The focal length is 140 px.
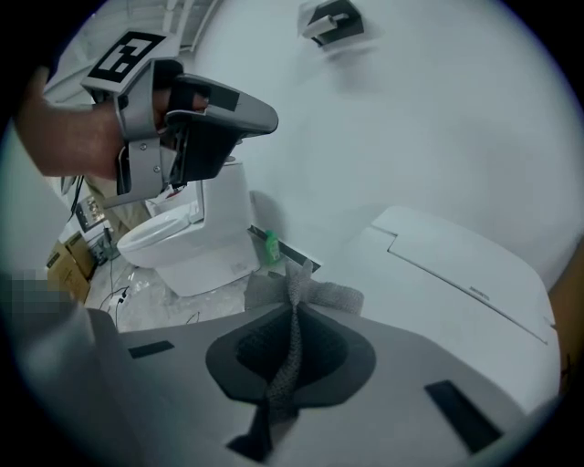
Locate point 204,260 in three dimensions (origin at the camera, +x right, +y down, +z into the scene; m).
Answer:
(-0.475, 0.146, 0.649)

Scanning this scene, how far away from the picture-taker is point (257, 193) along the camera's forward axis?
921mm

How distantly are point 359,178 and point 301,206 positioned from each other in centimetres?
31.4

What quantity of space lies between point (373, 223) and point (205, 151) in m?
0.27

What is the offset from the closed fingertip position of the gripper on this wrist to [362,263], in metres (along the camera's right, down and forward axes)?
(0.091, -0.016, 0.052)

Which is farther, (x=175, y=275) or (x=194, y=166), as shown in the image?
(x=175, y=275)

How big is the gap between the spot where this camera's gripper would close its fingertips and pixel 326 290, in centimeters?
3.6

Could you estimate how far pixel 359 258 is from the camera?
0.543 feet

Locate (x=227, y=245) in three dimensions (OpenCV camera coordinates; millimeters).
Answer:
(-363, 70, 702)

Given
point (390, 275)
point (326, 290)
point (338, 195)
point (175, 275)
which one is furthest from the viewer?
point (175, 275)

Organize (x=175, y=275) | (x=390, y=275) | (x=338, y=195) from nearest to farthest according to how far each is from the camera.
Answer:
(x=390, y=275) < (x=338, y=195) < (x=175, y=275)

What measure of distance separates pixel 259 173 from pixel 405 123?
30.16 inches

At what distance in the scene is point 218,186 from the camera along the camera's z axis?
509mm

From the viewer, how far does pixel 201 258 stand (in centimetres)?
63.6

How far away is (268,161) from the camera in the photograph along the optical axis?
0.70m

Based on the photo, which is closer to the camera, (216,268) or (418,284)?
(418,284)

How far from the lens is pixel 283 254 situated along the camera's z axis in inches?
36.97

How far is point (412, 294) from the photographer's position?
4.38 inches

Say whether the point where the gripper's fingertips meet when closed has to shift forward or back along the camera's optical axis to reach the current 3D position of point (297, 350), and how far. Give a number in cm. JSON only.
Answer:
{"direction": "back", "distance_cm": 1.8}

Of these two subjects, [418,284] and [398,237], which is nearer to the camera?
[418,284]

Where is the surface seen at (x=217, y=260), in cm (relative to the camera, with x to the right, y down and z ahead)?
(-42.0, 15.0, 68.9)

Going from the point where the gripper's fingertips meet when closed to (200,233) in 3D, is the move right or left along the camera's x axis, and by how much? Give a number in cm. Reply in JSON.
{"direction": "left", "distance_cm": 41.1}

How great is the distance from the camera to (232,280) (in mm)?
763

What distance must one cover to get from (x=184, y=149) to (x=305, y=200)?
1.799ft

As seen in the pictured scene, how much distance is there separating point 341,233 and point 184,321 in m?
0.90

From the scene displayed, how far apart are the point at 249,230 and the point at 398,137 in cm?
124.8

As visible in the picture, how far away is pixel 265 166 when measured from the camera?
29.04 inches
